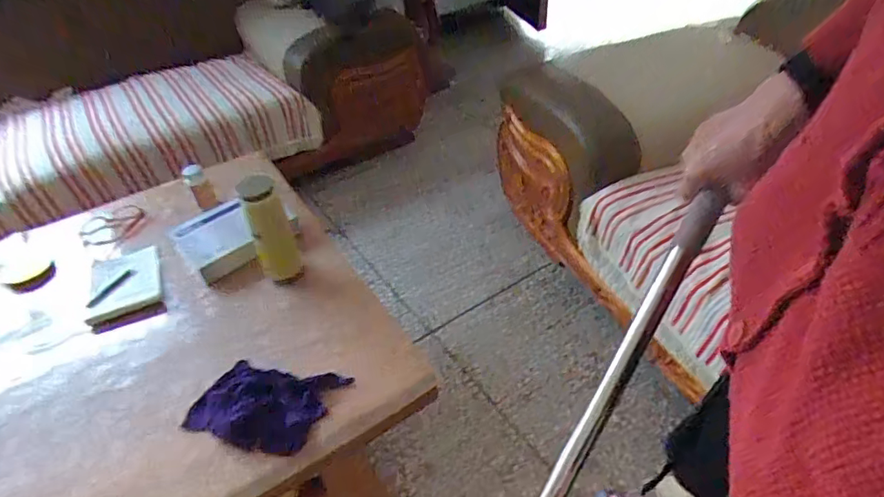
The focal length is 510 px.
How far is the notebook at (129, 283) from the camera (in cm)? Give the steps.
Edges: (84, 313), (163, 291)
Real span ≈ 16.7 cm
Span in pixels = √((163 − 84)² + (313 − 291)²) = 82 px
Distance from the camera = focal length × real span / span in pixels = 510 × 16.7 / 82 = 103.9 cm
